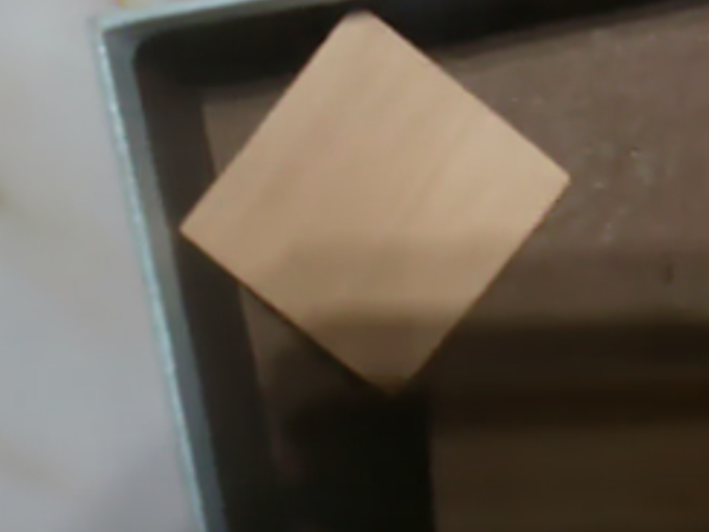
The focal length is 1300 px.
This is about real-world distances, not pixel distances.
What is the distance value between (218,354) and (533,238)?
0.241 ft

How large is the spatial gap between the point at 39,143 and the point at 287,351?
6.8cm

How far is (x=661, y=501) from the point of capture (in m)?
0.216

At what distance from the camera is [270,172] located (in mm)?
226

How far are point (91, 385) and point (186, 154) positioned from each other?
64 millimetres

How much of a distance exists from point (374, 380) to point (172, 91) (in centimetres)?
6.7

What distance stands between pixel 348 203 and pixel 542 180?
0.033 m

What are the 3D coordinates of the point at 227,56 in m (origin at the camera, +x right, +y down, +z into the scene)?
(-0.024, -0.039, 0.249)

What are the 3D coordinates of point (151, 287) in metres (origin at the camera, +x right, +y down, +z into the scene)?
(-0.032, 0.003, 0.208)

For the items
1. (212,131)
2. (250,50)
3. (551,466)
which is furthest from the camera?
(212,131)

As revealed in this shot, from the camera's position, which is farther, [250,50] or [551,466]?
[250,50]

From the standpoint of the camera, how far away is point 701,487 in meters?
0.215

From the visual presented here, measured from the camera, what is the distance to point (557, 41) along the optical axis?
0.270 metres

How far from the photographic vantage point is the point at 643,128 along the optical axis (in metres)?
0.270

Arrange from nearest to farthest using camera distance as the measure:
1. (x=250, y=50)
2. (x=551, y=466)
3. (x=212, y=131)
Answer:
(x=551, y=466) → (x=250, y=50) → (x=212, y=131)

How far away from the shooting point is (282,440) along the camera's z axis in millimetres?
278

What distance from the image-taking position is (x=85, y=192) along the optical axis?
0.922ft

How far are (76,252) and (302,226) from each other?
7.5 centimetres

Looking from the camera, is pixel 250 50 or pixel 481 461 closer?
pixel 481 461

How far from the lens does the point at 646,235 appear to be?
272 millimetres

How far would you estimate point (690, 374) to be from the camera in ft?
0.898

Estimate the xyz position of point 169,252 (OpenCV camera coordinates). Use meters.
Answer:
(-0.031, -0.002, 0.219)
